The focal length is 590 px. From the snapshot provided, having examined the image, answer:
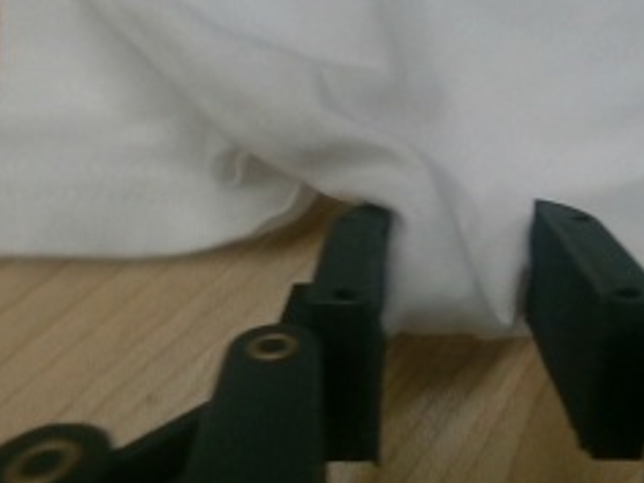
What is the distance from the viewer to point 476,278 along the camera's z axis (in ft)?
0.308

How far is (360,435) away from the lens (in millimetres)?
75

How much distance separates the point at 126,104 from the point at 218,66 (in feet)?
0.119

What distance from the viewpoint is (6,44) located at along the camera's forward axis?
0.493 feet

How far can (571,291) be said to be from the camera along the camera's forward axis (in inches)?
3.06

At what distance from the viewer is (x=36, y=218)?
0.128 metres

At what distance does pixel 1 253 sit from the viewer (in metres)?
0.135

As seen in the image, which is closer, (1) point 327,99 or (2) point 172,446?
(2) point 172,446

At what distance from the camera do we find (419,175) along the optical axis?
9.5 centimetres

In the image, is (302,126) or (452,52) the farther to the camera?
(452,52)

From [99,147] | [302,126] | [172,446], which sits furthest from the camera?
[99,147]

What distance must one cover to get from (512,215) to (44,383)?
96 mm

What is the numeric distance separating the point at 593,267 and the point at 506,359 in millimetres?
40

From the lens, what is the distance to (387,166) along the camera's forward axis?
96 millimetres

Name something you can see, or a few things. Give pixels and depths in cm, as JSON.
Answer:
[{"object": "T-shirt", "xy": [580, 55], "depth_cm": 12.9}]

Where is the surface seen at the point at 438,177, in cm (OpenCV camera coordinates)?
(2.0, -1.1, 10.1)

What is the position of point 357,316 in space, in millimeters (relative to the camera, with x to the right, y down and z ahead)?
(4, 9, 72)

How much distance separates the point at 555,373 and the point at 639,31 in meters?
0.096
